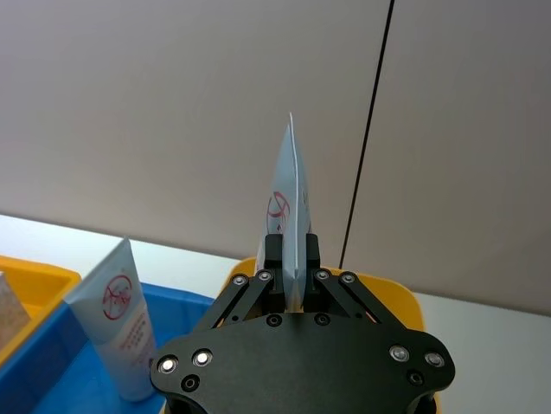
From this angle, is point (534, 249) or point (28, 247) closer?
point (534, 249)

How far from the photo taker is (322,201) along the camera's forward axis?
467mm

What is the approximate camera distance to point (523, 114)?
0.36 metres

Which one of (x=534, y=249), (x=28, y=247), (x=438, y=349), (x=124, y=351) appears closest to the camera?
(x=438, y=349)

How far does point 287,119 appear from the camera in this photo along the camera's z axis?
0.41 m

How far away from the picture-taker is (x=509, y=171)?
0.39 metres

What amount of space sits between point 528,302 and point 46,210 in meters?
0.78

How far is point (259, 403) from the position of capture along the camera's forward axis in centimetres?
9.5

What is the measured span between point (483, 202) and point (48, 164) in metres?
0.63

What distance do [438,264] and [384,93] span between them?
0.850ft

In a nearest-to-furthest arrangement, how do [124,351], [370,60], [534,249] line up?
[124,351] → [370,60] → [534,249]

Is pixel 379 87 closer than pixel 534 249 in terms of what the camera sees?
Yes

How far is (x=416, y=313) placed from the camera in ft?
1.04

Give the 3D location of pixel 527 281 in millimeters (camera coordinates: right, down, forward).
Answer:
(347, 102, 463)

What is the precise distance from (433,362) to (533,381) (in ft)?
1.38

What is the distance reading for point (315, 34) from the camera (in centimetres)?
35.7

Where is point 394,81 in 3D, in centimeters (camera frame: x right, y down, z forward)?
(12.9, -13.6, 36.6)

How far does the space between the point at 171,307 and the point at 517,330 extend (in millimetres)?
454

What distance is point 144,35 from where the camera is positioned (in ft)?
1.29

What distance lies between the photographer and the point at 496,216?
424mm

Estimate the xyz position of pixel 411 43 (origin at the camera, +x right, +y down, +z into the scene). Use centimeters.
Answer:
(13.9, -16.7, 34.3)

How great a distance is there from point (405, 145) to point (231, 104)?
0.708 feet

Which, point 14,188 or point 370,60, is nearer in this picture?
point 370,60
